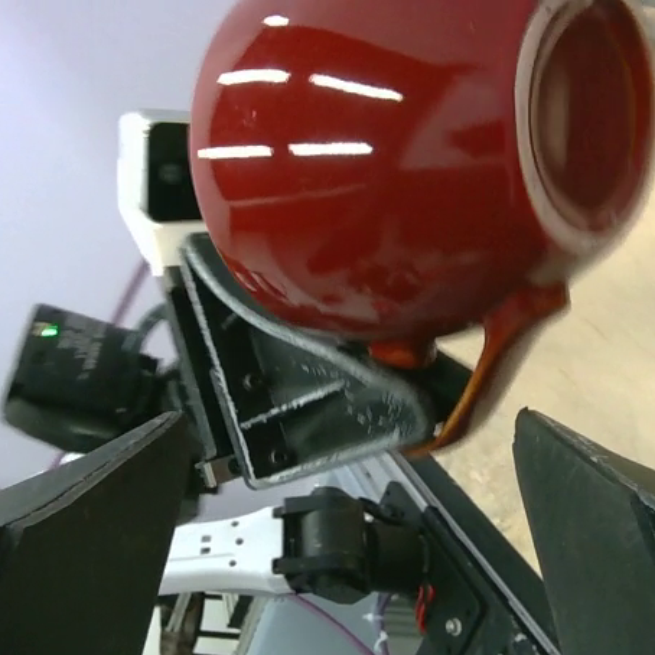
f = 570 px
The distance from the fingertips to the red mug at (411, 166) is 7 cm.
